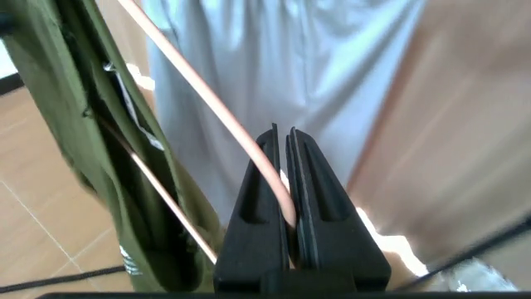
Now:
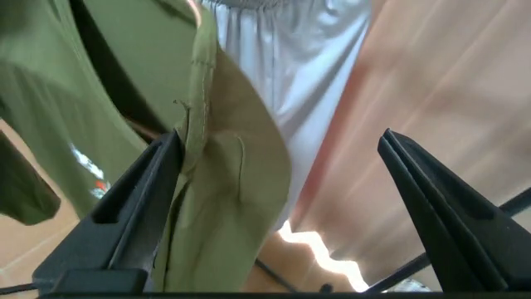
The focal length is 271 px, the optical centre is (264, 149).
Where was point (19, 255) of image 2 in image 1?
[87, 247]
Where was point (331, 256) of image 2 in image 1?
[379, 232]
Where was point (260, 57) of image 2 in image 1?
[289, 35]
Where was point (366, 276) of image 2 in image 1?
[420, 255]
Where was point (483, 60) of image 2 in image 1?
out of view
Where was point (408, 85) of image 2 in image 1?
[461, 43]
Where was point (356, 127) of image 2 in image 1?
[400, 98]
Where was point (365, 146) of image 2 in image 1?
[411, 117]
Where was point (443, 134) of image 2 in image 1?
[508, 96]
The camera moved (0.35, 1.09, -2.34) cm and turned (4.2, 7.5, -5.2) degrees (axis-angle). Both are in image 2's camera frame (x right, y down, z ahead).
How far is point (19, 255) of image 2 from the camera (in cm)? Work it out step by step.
Same point in image 1: (87, 247)
Lens distortion: small
Without the rotation = (87, 247) rotated by (-4.2, -7.5, 5.2) degrees = (14, 261)
Shift in y = 261 - 255 = 6 px, too small to triangulate
Depth ~ 90.4 cm
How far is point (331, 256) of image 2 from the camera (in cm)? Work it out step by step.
Same point in image 1: (379, 232)
Lens distortion: small
Without the rotation = (379, 232) rotated by (-4.2, -7.5, 5.2) degrees = (333, 259)
Shift in y = 259 - 256 = 3 px, too small to triangulate
Depth ~ 111.2 cm
